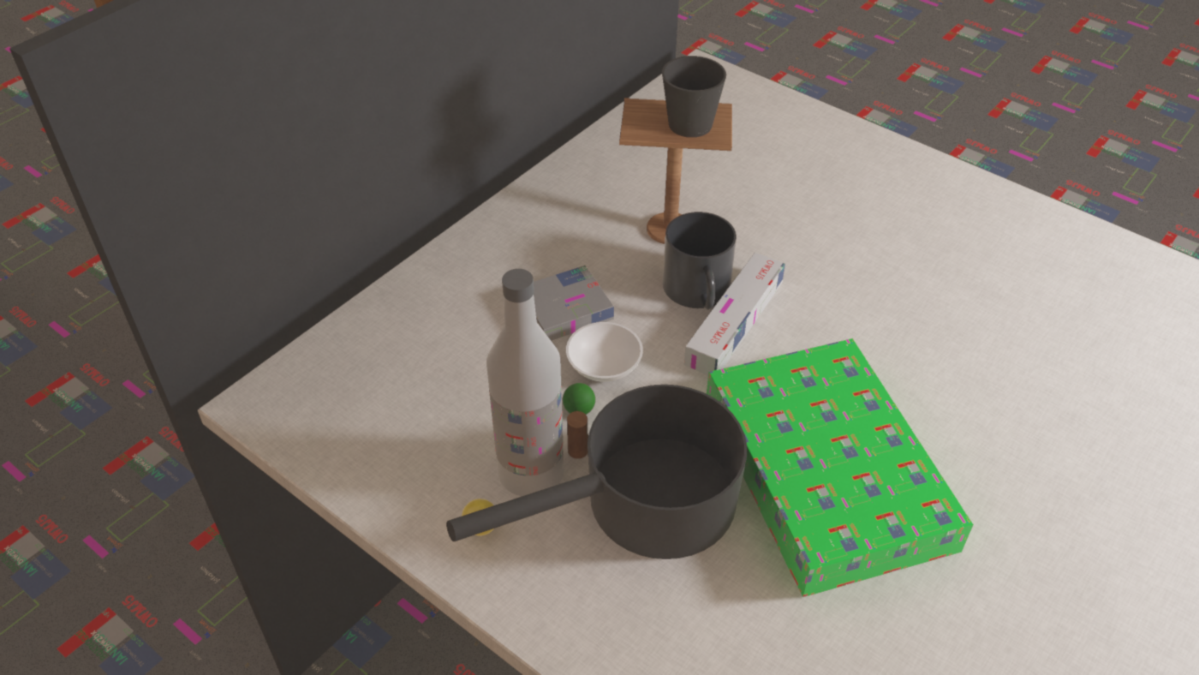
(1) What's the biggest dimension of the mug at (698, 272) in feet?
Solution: Somewhere around 0.4ft.
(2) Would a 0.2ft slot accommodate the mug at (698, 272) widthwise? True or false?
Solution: False.
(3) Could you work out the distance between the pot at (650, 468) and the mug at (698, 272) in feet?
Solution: About 0.9ft, straight-line.
